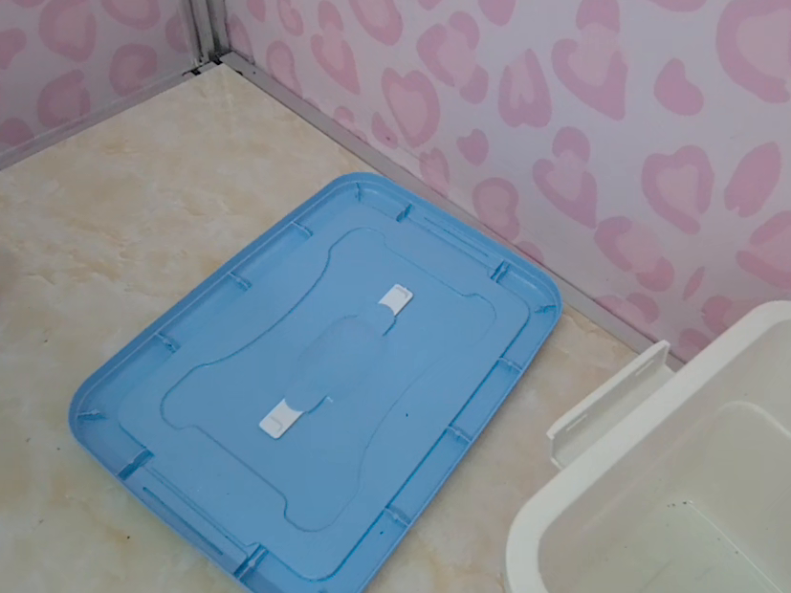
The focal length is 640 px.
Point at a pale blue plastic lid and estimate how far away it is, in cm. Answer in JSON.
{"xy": [391, 376], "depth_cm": 49.7}
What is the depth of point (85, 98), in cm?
68.8
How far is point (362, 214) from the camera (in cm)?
59.1
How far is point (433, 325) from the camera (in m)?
0.53
